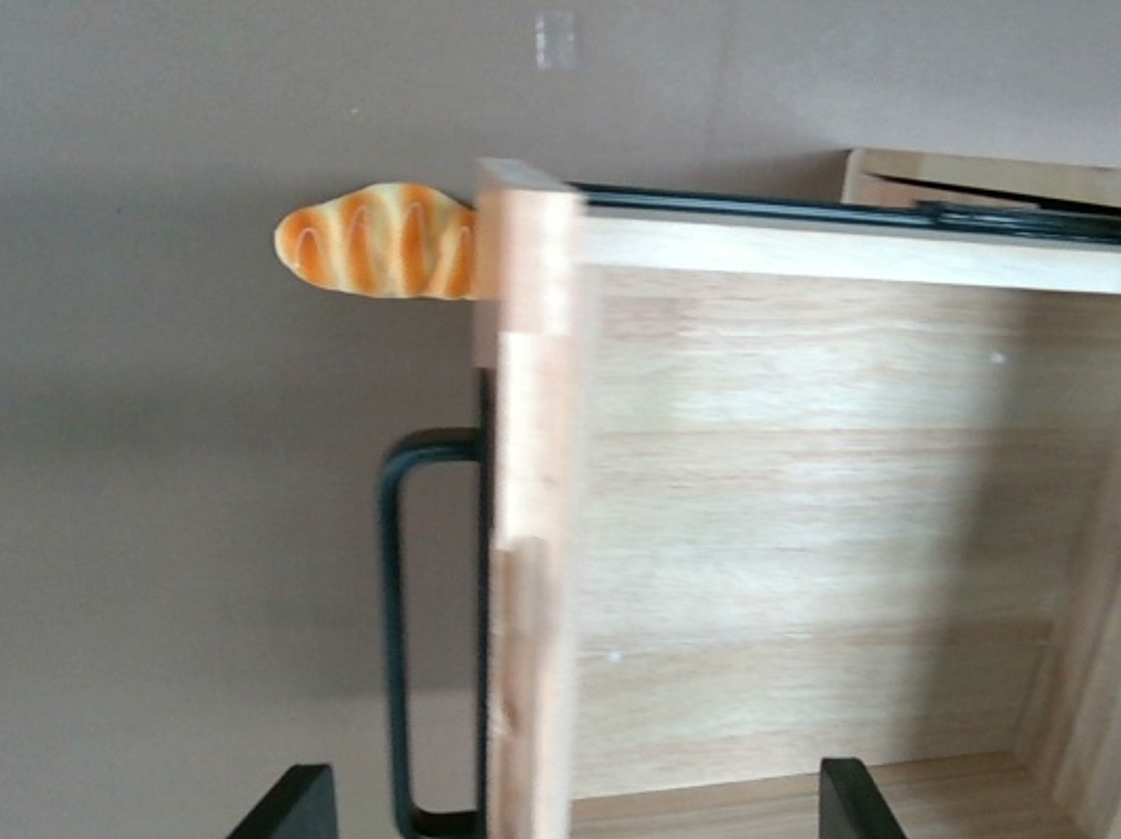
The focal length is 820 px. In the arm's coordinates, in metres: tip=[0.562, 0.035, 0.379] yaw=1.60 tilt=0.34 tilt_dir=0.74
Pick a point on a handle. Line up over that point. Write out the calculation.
Handle: at (394, 630)
Going straight down, the gripper lands at: (533, 570)
Offset right in the image ≈ -0.043 m
Offset up in the image ≈ -0.047 m
Image right, in the arm's axes = (cos(yaw), sin(yaw)) = (cos(1.60), sin(1.60)) = (-0.029, 1.000)
Image up, in the arm's axes = (-sin(yaw), cos(yaw)) = (-1.000, -0.029)
Move = offset right × image right + offset up × image up = -0.043 × (-0.029, 1.000) + (-0.047) × (-1.000, -0.029) = (0.048, -0.042) m
New position = tip + move = (0.562, 0.035) + (0.048, -0.042) = (0.610, -0.007) m
Length of the move = √(0.048² + (-0.042)²) = 0.064 m
Already lined up (within 0.02 m)? 0.064 ≥ 0.02, so no
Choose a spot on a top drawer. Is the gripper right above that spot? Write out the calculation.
Top drawer: at (798, 588)
Going straight down, the gripper lands at: (533, 570)
Offset right in the image ≈ 0.128 m
Offset up in the image ≈ -0.086 m
Image right, in the arm's axes = (cos(yaw), sin(yaw)) = (cos(1.60), sin(1.60)) = (-0.029, 1.000)
Image up, in the arm's axes = (-sin(yaw), cos(yaw)) = (-1.000, -0.029)
Move = offset right × image right + offset up × image up = 0.128 × (-0.029, 1.000) + (-0.086) × (-1.000, -0.029) = (0.082, 0.130) m
New position = tip + move = (0.562, 0.035) + (0.082, 0.130) = (0.644, 0.165) m
Length of the move = √(0.082² + 0.130²) = 0.154 m
Lined up (within 0.02 m)? 0.154 ≥ 0.02, so no
